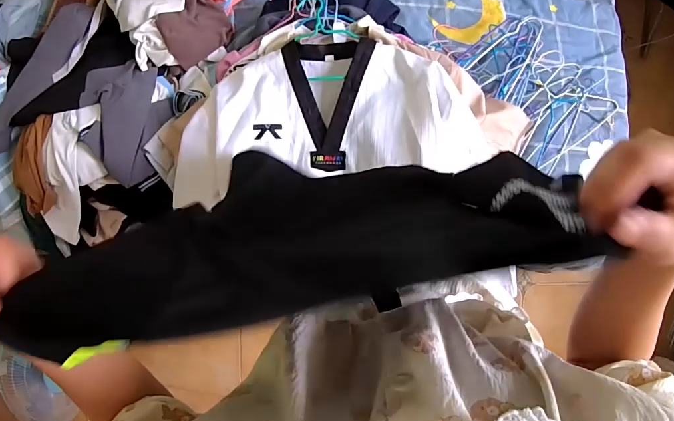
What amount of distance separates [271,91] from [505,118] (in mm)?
507

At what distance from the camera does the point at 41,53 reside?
882 mm

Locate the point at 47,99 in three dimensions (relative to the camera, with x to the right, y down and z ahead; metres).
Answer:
(-0.765, -0.297, 0.857)

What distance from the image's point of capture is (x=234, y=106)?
809mm

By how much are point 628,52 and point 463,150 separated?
1291 millimetres

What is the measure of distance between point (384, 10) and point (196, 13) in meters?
0.460

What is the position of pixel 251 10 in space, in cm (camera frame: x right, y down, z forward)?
(-21.9, -51.0, 94.0)

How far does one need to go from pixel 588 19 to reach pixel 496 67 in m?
0.349

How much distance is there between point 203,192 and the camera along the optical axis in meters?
0.774

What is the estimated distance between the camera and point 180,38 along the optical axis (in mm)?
881

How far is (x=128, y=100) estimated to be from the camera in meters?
0.860

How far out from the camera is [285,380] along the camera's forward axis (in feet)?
0.962

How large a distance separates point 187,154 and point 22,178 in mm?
508

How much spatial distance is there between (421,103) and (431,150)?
9.7 cm

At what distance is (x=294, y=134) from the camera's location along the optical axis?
33.20 inches

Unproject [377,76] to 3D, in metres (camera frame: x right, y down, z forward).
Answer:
(0.082, -0.277, 0.813)

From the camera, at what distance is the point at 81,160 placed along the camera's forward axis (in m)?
0.826

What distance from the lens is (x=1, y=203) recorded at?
89.8 cm
